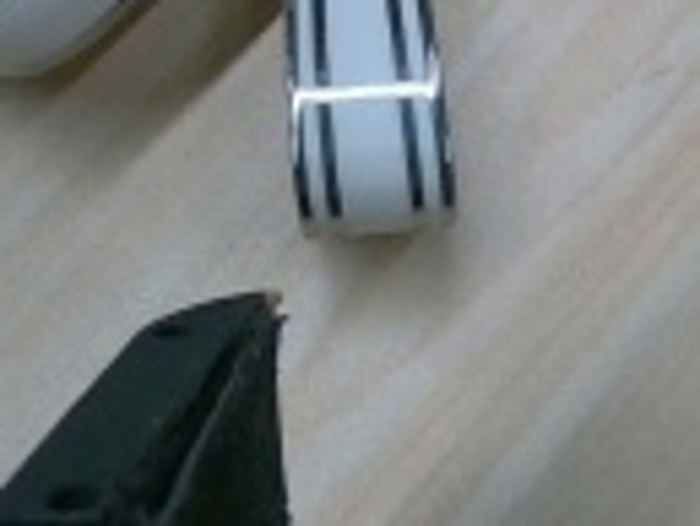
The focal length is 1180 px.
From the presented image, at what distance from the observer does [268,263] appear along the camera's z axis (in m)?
0.150

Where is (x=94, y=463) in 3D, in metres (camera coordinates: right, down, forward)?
(-0.015, 0.012, 0.075)

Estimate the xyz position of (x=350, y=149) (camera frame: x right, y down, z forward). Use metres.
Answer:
(0.001, -0.013, 0.132)

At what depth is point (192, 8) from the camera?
16.5cm

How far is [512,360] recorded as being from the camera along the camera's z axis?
141 mm

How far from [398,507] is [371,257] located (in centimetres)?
3.1

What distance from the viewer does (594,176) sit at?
14.9 cm

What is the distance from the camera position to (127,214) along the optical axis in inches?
6.07

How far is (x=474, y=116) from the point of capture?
15.4cm

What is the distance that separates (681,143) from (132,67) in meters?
0.073

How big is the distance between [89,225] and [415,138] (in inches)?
1.83

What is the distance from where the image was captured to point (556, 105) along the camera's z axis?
153 mm

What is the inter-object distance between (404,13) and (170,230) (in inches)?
1.60

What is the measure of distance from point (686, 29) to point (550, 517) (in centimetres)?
6.9

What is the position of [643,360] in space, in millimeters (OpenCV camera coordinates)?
(36, 12, 140)

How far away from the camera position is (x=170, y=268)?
0.151 metres

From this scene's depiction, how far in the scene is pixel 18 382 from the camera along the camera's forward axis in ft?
0.484
